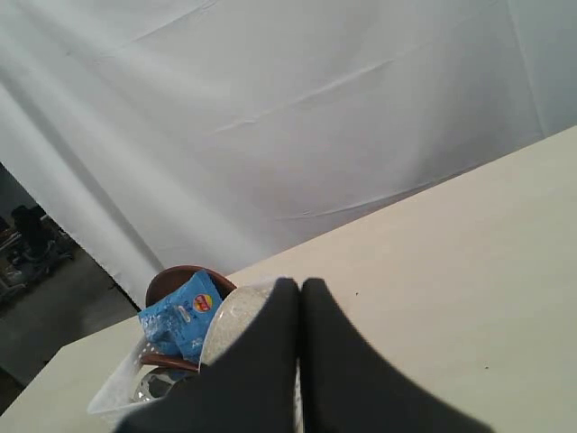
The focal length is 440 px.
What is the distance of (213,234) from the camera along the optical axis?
43.36 inches

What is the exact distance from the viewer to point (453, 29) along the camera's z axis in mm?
750

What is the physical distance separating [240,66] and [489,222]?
1.939 ft

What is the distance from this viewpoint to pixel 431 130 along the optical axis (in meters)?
0.844

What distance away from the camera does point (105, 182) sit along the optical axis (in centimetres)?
107.3

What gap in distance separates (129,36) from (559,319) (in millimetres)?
897

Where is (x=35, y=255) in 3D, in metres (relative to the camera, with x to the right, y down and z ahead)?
(-2.698, 0.617, 4.807)

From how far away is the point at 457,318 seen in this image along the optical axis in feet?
1.352

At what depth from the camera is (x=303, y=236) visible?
1060mm

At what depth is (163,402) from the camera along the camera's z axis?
60 mm

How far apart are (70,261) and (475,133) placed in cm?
489.2

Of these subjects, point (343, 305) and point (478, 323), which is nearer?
point (478, 323)

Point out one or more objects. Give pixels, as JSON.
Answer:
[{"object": "bowl", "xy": [230, 325]}]

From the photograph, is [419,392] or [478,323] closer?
[419,392]

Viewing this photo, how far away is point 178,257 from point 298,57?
58.9 cm

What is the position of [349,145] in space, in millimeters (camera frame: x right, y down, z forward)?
(128, -109, 921)

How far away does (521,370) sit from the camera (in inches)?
13.13

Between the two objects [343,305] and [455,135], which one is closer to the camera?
[343,305]
